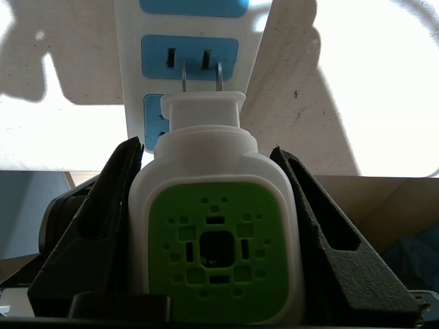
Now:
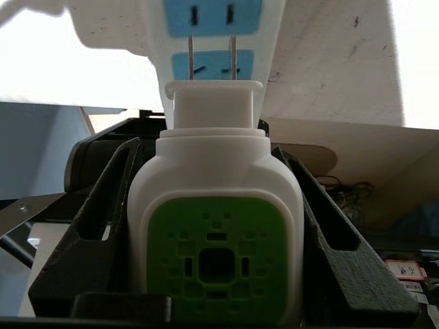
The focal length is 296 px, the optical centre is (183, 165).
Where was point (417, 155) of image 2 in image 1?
[388, 190]
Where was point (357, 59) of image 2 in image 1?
[302, 123]
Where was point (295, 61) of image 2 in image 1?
[248, 126]
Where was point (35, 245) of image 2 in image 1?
[4, 313]
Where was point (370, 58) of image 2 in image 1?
[313, 122]
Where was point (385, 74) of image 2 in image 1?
[329, 134]
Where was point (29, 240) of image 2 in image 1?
out of view
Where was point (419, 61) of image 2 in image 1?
[355, 123]
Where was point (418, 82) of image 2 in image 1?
[359, 140]
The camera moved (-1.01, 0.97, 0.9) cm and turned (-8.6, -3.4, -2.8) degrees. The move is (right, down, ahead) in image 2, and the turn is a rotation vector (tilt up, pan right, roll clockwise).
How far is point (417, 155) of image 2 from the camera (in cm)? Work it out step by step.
Same point in image 1: (388, 190)
Lens distortion: small
With the camera's turn undone = (388, 190) rotated by (8.6, 3.4, 2.8) degrees = (414, 156)
Shift in x = 414 − 417 = -3 px, too small to triangulate
Estimated depth ≈ 136.1 cm
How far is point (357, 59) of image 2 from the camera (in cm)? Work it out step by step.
Same point in image 1: (302, 123)
Lens distortion: small
With the camera's turn undone = (302, 123) rotated by (8.6, 3.4, 2.8) degrees = (330, 81)
Shift in x = 330 − 357 = -27 px
Pixels from centre = 330 − 183 = 147 px
Depth = (focal length × move right − pixels from centre × move ahead) / shift = (296 × (-1.01) − 147 × 0.9) / (-27) = (-298.96 − 132.3) / (-27) = -431.26 / (-27) = 16.0 cm
